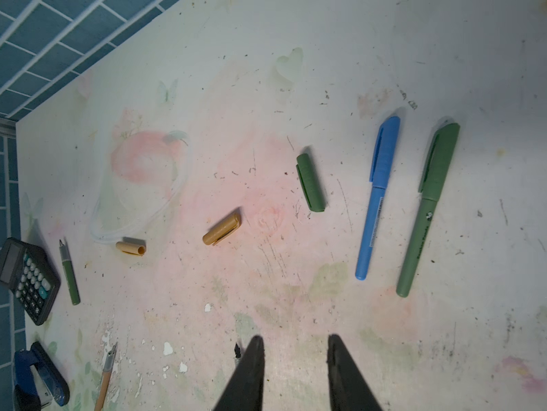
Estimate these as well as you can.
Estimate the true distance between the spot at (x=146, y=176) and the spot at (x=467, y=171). 15.8 in
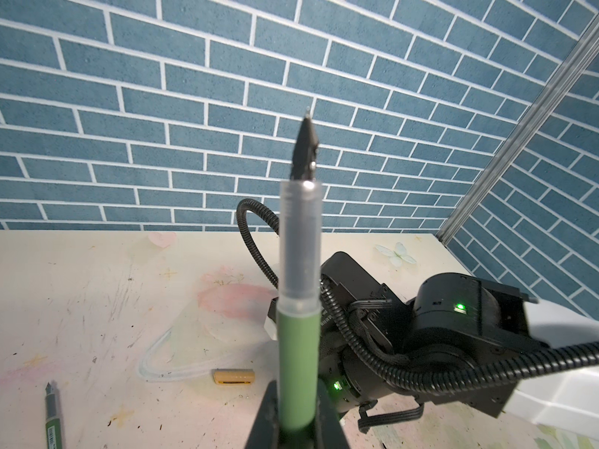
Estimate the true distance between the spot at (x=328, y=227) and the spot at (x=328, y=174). 6.1 in
